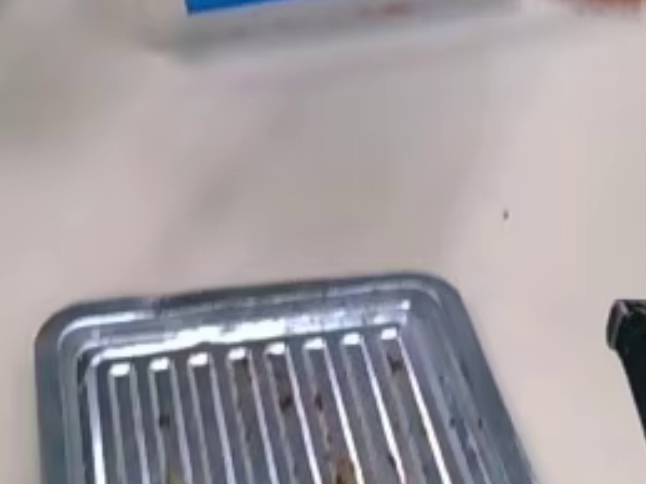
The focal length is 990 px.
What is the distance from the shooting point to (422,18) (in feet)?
1.395

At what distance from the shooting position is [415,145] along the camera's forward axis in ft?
1.250

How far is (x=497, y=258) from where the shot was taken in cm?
35.2

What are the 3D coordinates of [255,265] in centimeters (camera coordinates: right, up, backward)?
(-2.3, -0.8, -33.9)

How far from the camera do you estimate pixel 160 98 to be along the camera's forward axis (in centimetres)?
39.0

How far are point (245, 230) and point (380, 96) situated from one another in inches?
3.45

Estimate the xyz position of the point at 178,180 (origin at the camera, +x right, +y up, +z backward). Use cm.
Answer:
(-5.4, 2.3, -36.3)

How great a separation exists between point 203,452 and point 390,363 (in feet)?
0.214

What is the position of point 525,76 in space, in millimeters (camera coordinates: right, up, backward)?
(81, 67, -410)

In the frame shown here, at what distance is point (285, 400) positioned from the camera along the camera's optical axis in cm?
29.8

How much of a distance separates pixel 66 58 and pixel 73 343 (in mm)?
150

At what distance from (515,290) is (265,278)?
8.5 centimetres

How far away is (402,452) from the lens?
0.289m

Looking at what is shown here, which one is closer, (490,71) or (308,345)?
(308,345)

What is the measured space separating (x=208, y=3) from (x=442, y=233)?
0.423 feet

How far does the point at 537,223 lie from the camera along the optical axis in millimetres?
365

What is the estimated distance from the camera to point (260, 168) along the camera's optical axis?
36.8cm

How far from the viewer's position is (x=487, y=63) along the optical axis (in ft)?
1.351

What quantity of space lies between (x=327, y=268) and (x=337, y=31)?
0.126 metres
